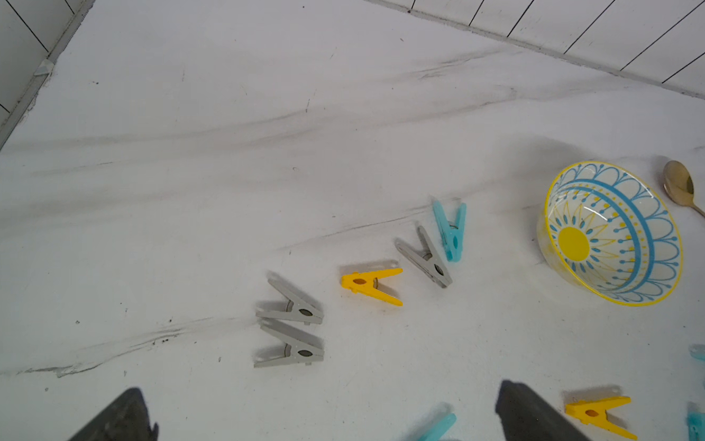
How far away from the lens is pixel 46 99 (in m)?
0.31

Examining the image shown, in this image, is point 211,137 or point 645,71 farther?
point 645,71

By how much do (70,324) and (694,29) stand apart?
69.3cm

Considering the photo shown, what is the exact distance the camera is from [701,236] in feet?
1.38

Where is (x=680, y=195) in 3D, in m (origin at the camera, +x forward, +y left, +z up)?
(0.420, -0.345, 0.027)

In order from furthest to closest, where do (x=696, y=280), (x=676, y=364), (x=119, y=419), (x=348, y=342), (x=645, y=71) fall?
(x=645, y=71) > (x=696, y=280) > (x=676, y=364) > (x=348, y=342) > (x=119, y=419)

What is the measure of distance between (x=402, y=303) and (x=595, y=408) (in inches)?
6.90

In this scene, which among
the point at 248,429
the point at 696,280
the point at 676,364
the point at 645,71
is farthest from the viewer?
the point at 645,71

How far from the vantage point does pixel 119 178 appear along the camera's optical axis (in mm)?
306

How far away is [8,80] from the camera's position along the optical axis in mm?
328

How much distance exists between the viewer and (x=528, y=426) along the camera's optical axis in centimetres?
8.9

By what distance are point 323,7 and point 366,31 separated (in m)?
0.06

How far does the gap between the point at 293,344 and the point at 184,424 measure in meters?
0.10

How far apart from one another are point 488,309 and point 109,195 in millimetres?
359

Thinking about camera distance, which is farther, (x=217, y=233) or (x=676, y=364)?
(x=676, y=364)

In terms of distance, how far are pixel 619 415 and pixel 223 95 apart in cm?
45.4

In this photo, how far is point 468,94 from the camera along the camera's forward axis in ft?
1.37

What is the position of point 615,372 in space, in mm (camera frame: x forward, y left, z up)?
(352, -230, -125)

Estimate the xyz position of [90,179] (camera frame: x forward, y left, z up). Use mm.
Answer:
(301, 242, 35)

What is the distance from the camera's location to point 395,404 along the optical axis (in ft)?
1.00

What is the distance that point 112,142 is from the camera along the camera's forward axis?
1.031 ft

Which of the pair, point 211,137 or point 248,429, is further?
point 211,137

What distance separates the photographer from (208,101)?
1.141 feet
